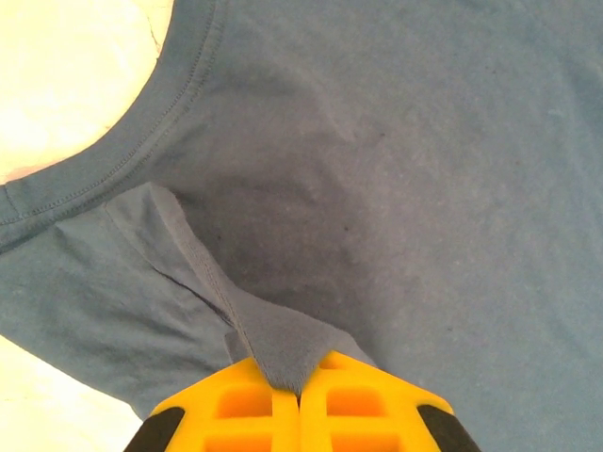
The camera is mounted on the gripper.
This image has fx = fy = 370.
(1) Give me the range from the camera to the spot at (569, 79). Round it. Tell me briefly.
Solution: Roughly 24 centimetres from the viewpoint.
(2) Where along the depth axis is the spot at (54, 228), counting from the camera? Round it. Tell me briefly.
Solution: Somewhere near 20 centimetres.
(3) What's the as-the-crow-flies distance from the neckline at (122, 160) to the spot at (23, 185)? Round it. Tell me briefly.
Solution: About 5 centimetres apart.
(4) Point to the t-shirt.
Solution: (283, 344)
